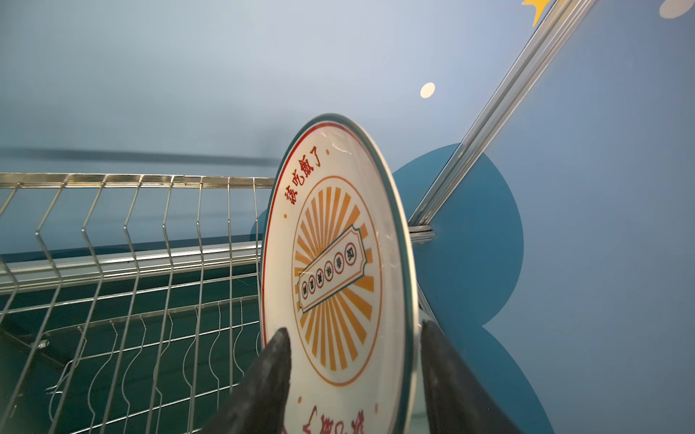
How far must the end effector move forward until its tips are level with the racked sunburst plate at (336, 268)? No need to be exact. -> About 6 cm.
